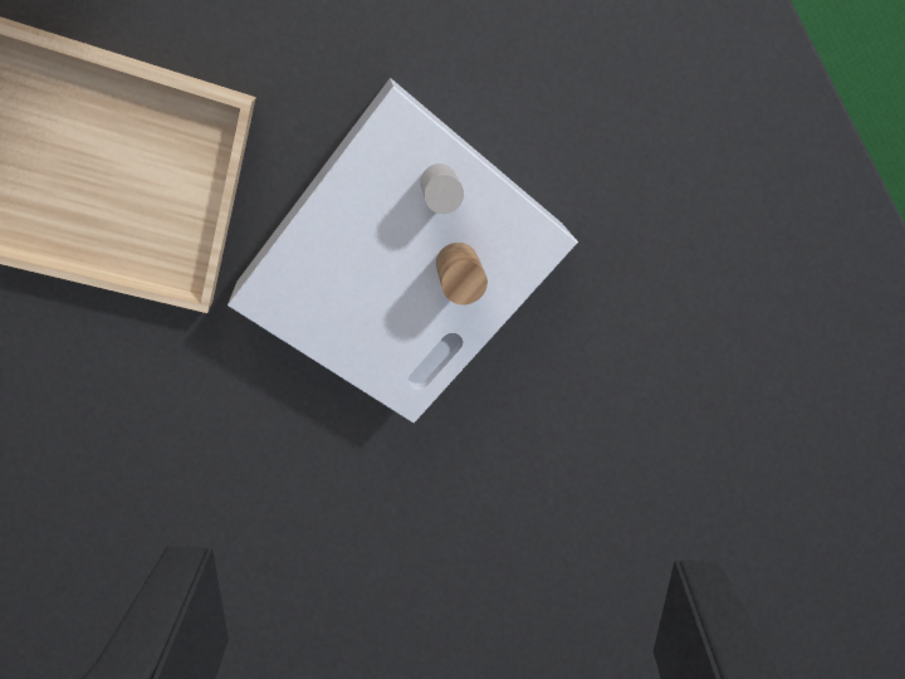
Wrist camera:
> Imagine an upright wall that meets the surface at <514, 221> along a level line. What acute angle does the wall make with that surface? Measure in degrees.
90°
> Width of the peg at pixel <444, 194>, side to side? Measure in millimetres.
15 millimetres
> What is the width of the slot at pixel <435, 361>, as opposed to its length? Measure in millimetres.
10 millimetres
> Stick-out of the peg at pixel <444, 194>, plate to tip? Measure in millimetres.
19 millimetres
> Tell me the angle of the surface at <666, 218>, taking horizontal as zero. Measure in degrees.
0°
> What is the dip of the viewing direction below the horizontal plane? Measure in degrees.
63°
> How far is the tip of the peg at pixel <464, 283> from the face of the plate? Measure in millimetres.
23 millimetres
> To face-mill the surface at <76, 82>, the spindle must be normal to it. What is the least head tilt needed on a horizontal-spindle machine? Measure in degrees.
90°
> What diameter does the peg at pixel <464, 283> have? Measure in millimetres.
18 millimetres
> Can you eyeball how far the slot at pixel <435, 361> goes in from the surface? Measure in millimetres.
6 millimetres
